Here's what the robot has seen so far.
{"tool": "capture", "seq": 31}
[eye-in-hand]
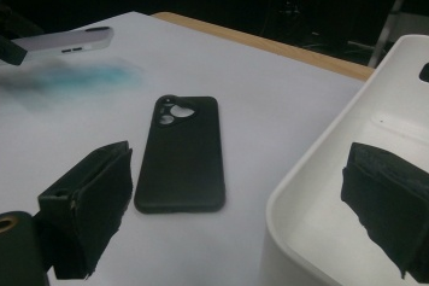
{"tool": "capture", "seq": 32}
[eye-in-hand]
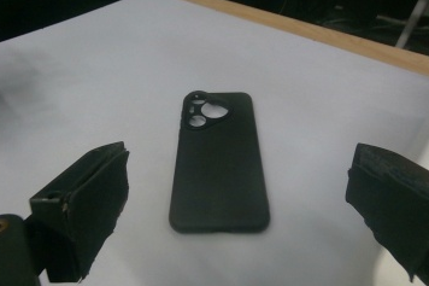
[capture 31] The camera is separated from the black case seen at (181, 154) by 25.6 cm.
